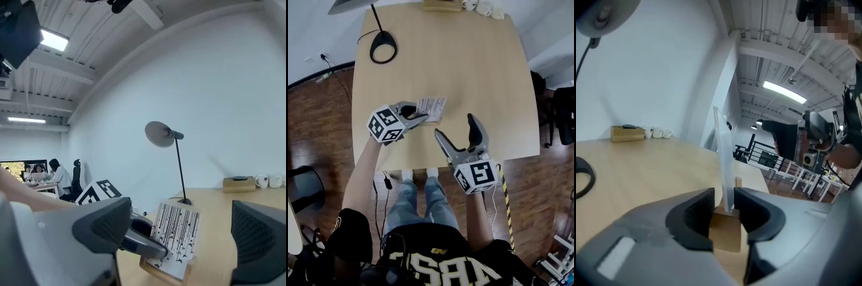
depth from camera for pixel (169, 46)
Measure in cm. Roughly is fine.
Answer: 109 centimetres.
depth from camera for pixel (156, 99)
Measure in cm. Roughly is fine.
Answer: 118 centimetres.
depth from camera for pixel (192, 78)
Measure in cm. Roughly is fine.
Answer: 88 centimetres.
